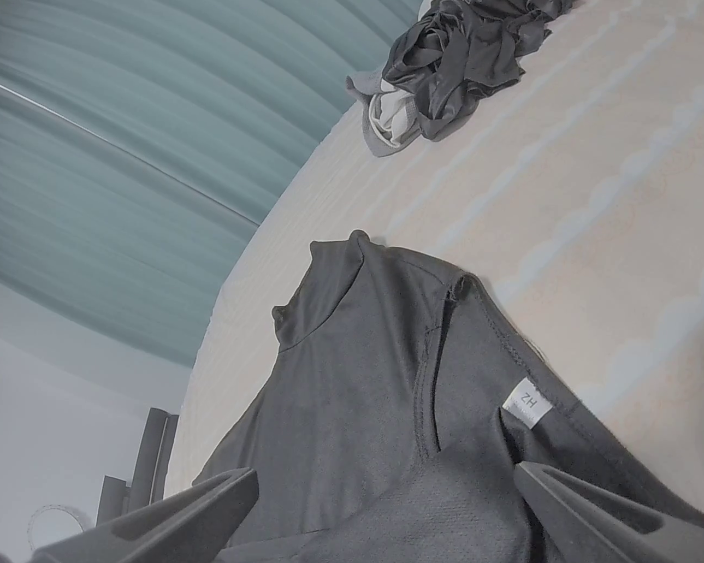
I'm trying to figure out how much farther back point (258, 434) is than point (511, 226). Any idea? Round it. Say it as you would aloud.
=> fourteen centimetres
is point (256, 93) behind point (605, 470) depth-wise
Return a boolean.
=> true
Does point (288, 178) appear deeper in the image than point (328, 385)? Return a boolean.
=> true
Need depth of point (413, 219) from the camera. Round it. Say it as you would aloud.
=> twenty-seven centimetres
